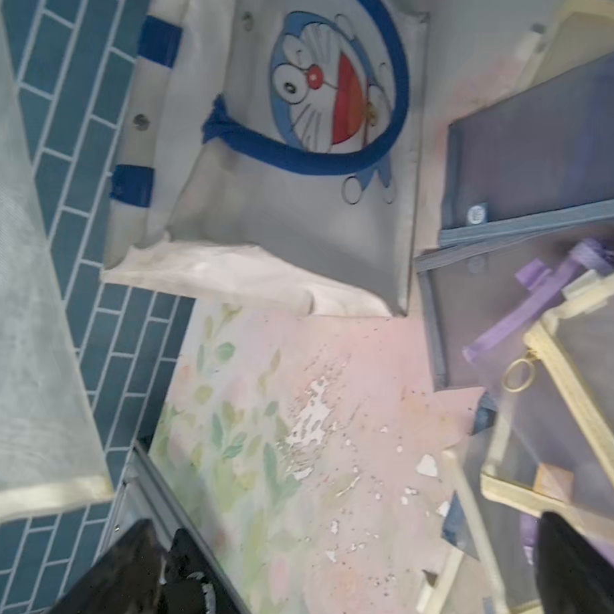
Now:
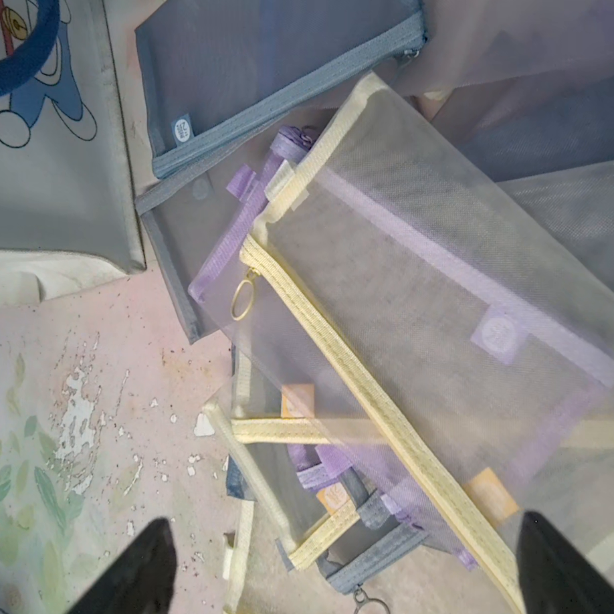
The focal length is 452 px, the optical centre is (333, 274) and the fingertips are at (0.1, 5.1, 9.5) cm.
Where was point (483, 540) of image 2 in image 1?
out of view
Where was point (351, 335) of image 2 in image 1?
out of view
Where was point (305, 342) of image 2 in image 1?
[574, 432]
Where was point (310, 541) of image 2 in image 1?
out of view
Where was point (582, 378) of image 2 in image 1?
out of view
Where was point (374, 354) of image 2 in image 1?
out of view
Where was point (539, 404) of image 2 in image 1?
out of view
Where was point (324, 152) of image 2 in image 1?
out of view
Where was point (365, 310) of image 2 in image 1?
out of view
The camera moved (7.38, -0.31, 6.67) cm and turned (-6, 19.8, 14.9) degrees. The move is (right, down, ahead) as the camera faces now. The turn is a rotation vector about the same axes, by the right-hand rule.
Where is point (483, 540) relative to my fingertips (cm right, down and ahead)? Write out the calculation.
Match in image 1: out of view, so can't triangulate
Depth ~ 19.2 cm
Right of the camera ~ 6.4 cm
Down from the camera ~ 10.5 cm
From the fingertips = (right, down, depth) - fingertips = (6.4, 10.5, 19.2) - (0.1, 5.1, 9.5) = (6.3, 5.4, 9.7) cm
Is that point where the fingertips would close? no
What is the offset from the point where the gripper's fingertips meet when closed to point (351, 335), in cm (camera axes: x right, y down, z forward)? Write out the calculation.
Match in image 1: out of view, so can't triangulate
Depth ~ 23.1 cm
Right of the camera ~ 0.9 cm
Down from the camera ~ 2.9 cm
From the fingertips = (right, down, depth) - fingertips = (0.9, 2.9, 23.1) - (0.1, 5.1, 9.5) = (0.8, -2.2, 13.6) cm
Is that point where the fingertips would close? no
